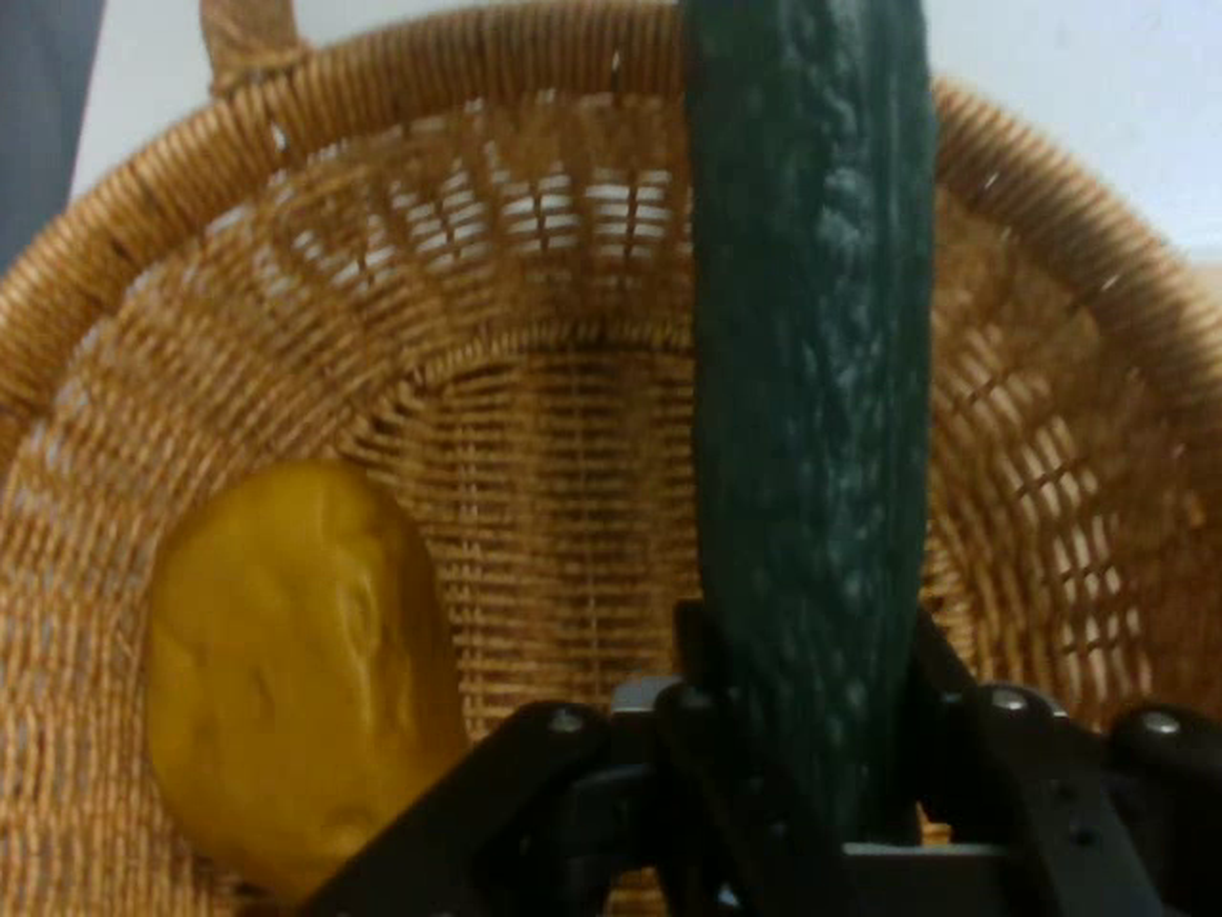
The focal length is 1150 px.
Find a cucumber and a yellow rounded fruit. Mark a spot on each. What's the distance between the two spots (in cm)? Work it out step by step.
Cucumber: at (814, 384), depth ≈ 13.5 cm
Yellow rounded fruit: at (298, 669), depth ≈ 21.8 cm
Gap across the image ≈ 9.6 cm
Depth gap = 21.8 - 13.5 = 8.3 cm
Distance = sqrt(gap across the image^2 + depth gap^2) = sqrt(9.6^2 + 8.3^2) = 12.7 cm
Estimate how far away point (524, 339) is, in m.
0.28
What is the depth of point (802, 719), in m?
0.14
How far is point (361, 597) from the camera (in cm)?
22.3
